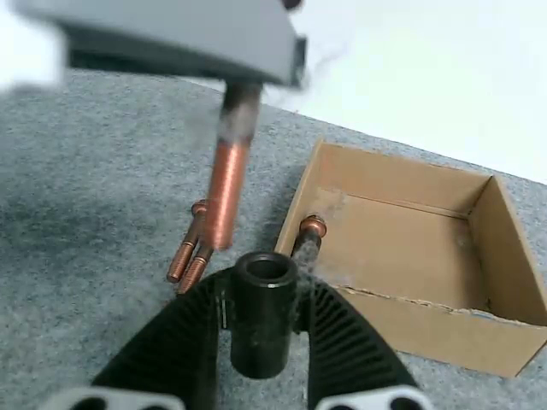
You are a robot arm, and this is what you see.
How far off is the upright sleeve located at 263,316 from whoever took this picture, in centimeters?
10.8 centimeters
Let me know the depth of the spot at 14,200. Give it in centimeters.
30.5 centimeters
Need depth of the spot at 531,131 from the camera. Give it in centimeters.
40.5 centimeters
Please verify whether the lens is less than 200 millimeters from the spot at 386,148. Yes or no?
no
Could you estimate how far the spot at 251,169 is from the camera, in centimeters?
38.2 centimeters
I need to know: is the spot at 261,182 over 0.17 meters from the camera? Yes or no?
yes
